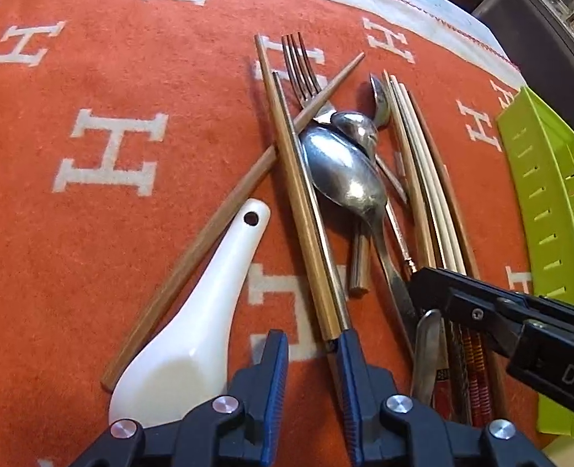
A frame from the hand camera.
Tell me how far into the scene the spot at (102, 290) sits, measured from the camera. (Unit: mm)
114 mm, roughly.
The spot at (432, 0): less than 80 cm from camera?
Yes.
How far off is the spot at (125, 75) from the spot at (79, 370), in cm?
roughly 14.0 cm
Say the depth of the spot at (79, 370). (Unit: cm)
Depth: 10.0 cm.
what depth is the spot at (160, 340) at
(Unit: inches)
Close to 4.0 in.
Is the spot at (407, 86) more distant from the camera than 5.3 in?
Yes.
